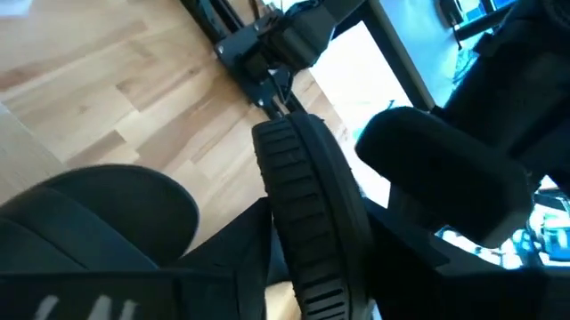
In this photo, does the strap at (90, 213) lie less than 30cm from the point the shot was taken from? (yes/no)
yes
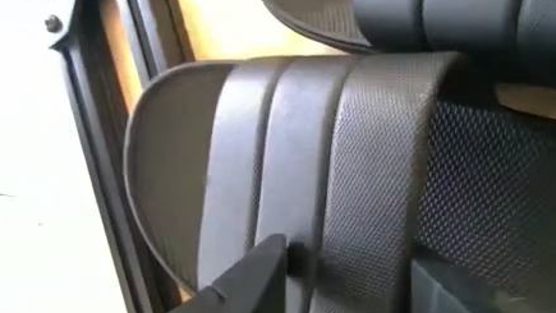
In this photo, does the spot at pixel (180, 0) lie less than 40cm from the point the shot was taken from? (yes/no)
yes
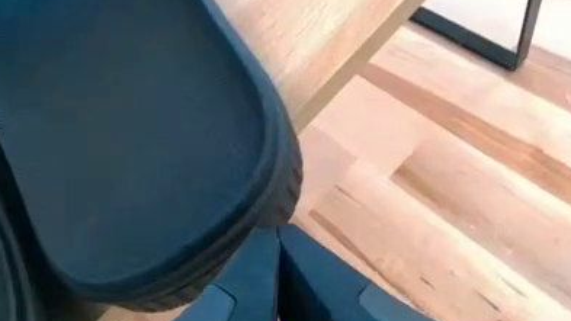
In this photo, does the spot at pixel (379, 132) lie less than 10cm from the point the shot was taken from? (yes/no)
no
